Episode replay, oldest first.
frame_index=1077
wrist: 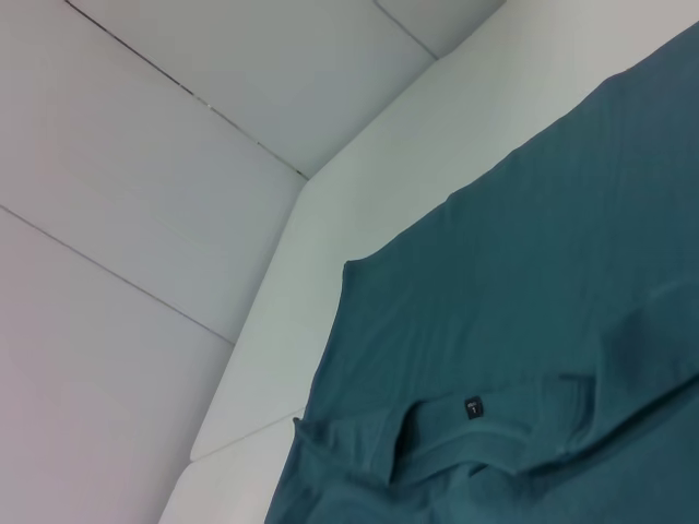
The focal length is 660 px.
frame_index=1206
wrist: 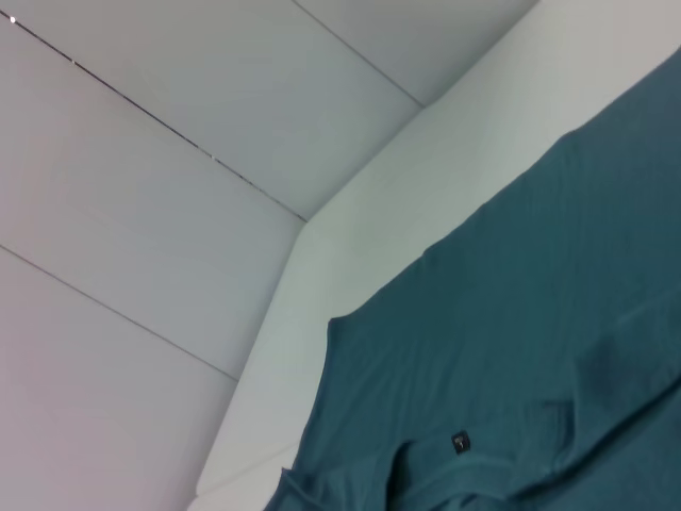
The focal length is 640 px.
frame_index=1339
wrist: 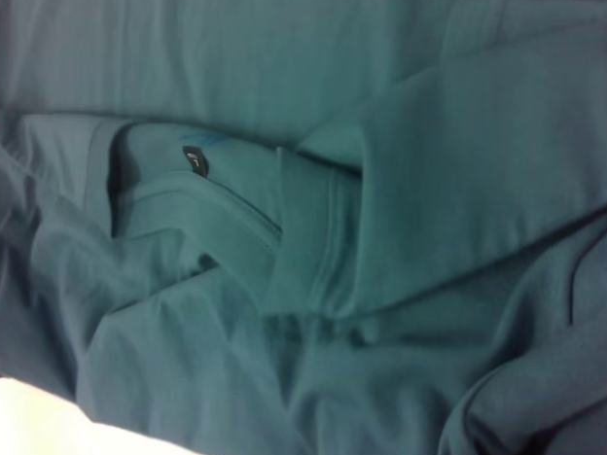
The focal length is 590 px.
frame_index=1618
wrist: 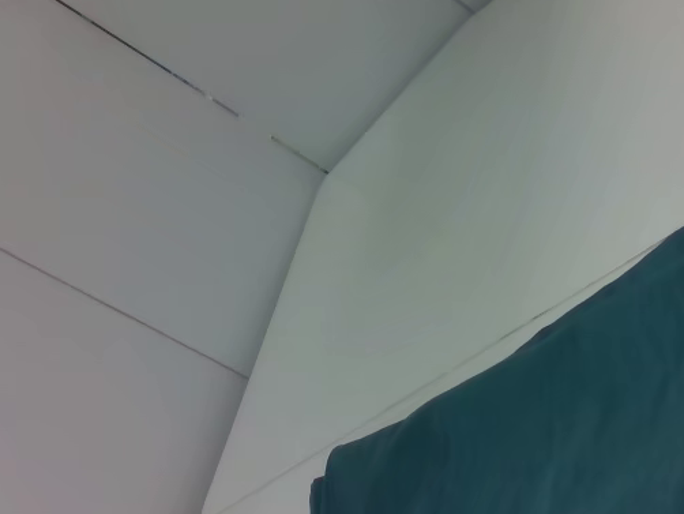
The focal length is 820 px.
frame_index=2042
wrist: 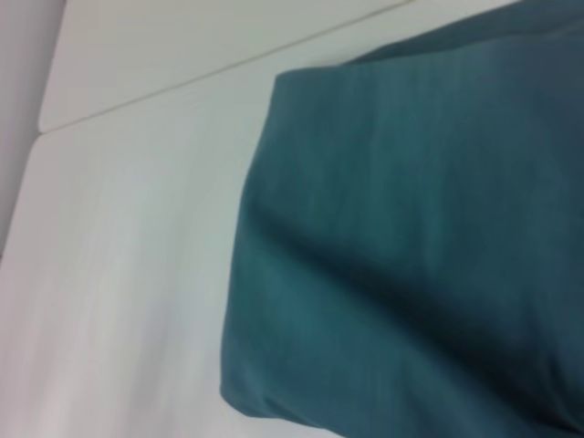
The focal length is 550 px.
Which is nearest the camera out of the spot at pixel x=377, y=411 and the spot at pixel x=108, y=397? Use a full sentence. For the spot at pixel x=377, y=411 versus the spot at pixel x=108, y=397, closer to the camera is the spot at pixel x=377, y=411.
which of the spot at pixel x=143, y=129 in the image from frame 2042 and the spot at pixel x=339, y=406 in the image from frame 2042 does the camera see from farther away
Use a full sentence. Out of the spot at pixel x=143, y=129 in the image from frame 2042 and the spot at pixel x=339, y=406 in the image from frame 2042, the one further from the camera is the spot at pixel x=143, y=129 in the image from frame 2042.
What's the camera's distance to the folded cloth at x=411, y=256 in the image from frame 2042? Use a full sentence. From the lens, the folded cloth at x=411, y=256 in the image from frame 2042 is about 12.5 inches away.
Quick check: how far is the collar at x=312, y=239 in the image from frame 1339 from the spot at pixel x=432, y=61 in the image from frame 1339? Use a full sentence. Taking depth into account, the collar at x=312, y=239 in the image from frame 1339 and the spot at pixel x=432, y=61 in the image from frame 1339 are 3.5 inches apart.
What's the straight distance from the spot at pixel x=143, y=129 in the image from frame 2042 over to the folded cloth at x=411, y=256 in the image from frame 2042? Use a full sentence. The actual distance between the spot at pixel x=143, y=129 in the image from frame 2042 and the folded cloth at x=411, y=256 in the image from frame 2042 is close to 13.9 inches.
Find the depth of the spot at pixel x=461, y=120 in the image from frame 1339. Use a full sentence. The distance between the lens and the spot at pixel x=461, y=120 in the image from frame 1339 is 8.8 inches.
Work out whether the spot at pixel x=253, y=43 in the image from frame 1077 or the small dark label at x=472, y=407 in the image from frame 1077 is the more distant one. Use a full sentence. Measured from the camera, the farther of the spot at pixel x=253, y=43 in the image from frame 1077 and the small dark label at x=472, y=407 in the image from frame 1077 is the spot at pixel x=253, y=43 in the image from frame 1077.
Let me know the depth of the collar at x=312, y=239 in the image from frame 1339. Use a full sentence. Measured from the camera, the collar at x=312, y=239 in the image from frame 1339 is 10.3 inches away.
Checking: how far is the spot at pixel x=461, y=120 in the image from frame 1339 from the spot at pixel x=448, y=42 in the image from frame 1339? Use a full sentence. The spot at pixel x=461, y=120 in the image from frame 1339 and the spot at pixel x=448, y=42 in the image from frame 1339 are 1.2 inches apart.
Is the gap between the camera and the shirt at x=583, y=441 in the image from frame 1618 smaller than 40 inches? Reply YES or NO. YES
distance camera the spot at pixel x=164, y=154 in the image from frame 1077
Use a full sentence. The spot at pixel x=164, y=154 in the image from frame 1077 sits 45.8 inches from the camera.
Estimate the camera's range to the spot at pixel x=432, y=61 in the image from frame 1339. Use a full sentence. Along the camera's viewing axis, the spot at pixel x=432, y=61 in the image from frame 1339 is 9.0 inches out.
